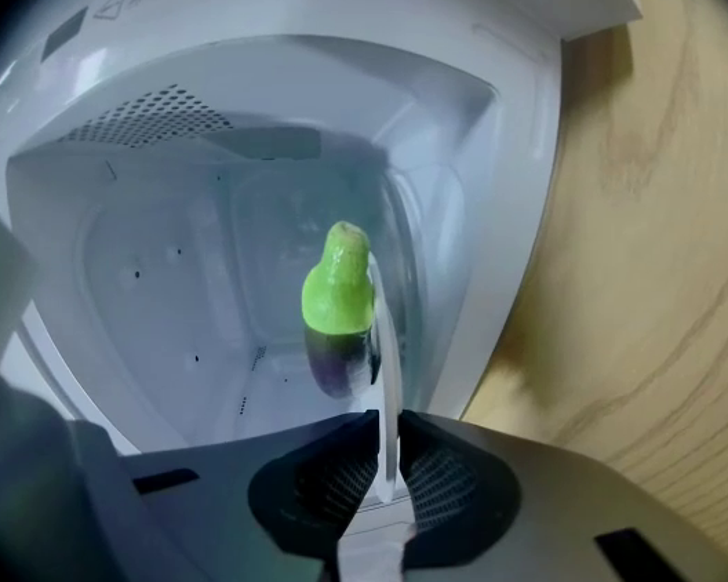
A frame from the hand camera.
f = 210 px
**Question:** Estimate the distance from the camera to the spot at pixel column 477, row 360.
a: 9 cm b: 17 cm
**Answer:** a

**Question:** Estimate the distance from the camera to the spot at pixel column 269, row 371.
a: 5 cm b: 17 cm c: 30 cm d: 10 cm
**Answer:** c

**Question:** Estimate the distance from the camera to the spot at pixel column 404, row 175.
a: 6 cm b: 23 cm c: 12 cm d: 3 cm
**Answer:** c

